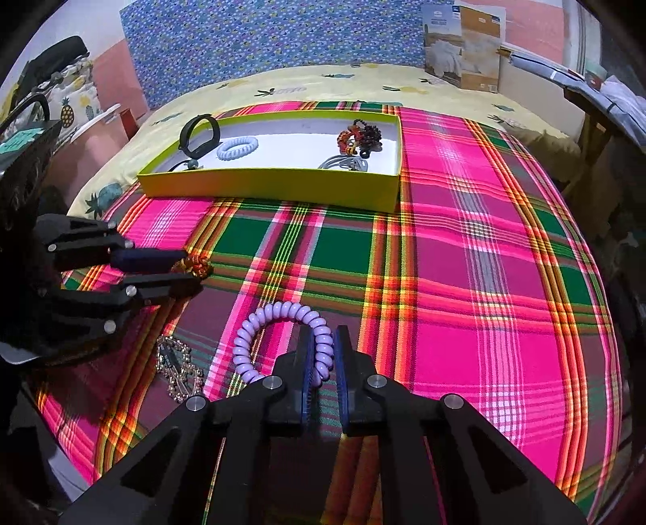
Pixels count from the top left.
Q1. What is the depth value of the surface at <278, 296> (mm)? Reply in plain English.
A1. Measured from the camera, the surface at <278, 296> is 147 mm away.

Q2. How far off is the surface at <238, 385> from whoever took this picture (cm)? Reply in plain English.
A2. The surface at <238, 385> appears at a camera distance of 11.5 cm.

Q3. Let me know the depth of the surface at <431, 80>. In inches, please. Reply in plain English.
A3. The camera sees the surface at <431, 80> at a depth of 36.1 in.

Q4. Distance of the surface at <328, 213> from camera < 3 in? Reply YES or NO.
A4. NO.

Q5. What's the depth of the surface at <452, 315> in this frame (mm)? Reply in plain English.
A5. The range from the camera to the surface at <452, 315> is 130 mm.

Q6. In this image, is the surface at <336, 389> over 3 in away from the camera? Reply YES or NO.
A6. YES.

